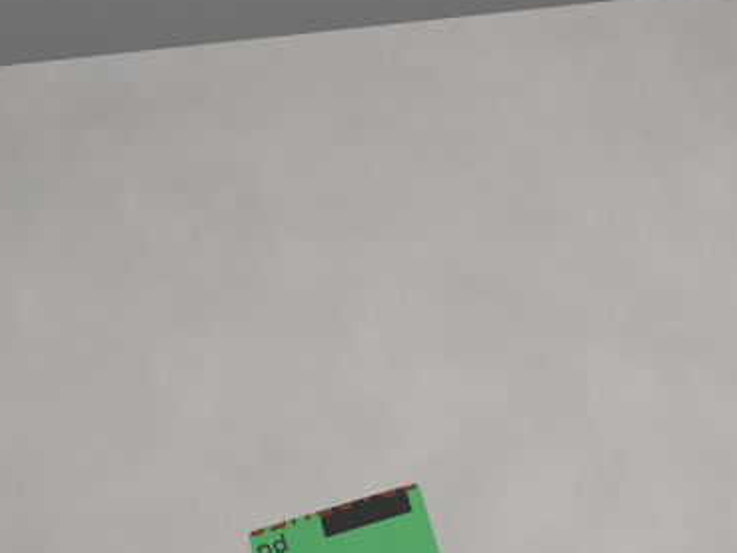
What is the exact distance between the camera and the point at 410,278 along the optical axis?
1.374 ft

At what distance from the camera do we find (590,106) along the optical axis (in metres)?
0.48

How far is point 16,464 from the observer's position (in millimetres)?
360

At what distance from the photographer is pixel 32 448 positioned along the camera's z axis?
1.192ft

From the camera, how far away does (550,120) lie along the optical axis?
1.539 feet

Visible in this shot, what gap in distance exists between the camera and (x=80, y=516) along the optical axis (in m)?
0.35
